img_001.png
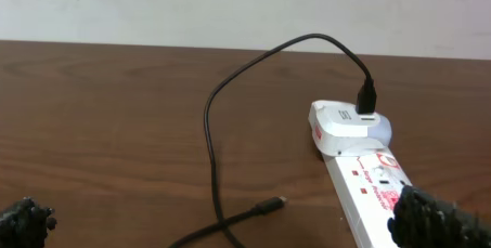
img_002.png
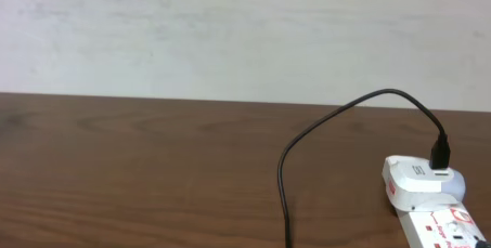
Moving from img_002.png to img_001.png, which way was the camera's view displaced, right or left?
Right.
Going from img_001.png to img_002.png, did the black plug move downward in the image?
Yes.
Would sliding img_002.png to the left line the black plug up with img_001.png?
Yes.
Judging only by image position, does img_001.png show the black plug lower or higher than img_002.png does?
Higher.
